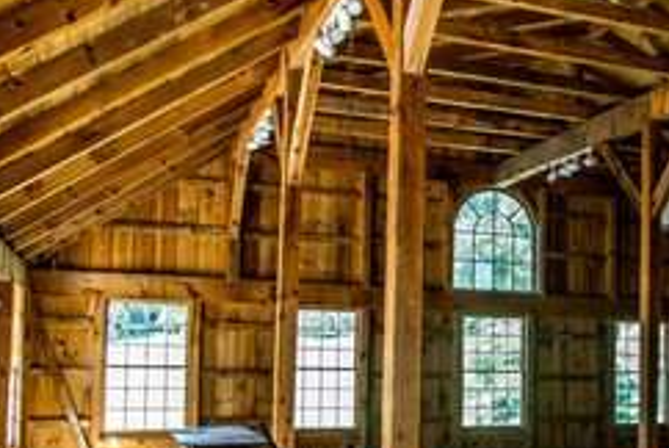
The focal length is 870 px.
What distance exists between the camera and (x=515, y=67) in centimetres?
851

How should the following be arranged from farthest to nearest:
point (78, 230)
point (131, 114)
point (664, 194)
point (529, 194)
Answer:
point (529, 194) → point (78, 230) → point (664, 194) → point (131, 114)

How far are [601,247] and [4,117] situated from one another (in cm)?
886

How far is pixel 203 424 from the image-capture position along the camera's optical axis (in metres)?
10.5

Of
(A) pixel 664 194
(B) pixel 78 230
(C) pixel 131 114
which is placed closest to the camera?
(C) pixel 131 114

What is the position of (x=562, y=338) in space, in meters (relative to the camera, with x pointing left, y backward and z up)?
(-3.08, -11.38, -1.54)

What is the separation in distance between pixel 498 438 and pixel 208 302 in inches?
159

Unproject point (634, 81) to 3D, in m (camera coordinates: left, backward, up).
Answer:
(-3.07, -8.73, 1.47)

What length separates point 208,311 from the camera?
35.0 ft

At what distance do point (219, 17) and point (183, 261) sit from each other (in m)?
5.55

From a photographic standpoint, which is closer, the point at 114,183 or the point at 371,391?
the point at 114,183

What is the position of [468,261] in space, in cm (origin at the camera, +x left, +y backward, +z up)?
(-178, -1144, -49)

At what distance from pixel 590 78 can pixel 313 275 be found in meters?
4.20

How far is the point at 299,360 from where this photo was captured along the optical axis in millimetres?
10835

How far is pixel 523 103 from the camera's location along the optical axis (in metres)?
8.84

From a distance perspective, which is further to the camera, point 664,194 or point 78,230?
point 78,230

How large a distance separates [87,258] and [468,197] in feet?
15.2

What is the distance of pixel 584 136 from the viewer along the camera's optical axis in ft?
30.2

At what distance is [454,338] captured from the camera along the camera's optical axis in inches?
439

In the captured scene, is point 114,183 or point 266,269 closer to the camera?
point 114,183

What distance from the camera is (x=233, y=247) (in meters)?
10.7

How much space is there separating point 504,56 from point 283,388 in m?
3.92

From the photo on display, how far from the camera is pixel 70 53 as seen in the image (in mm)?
4821
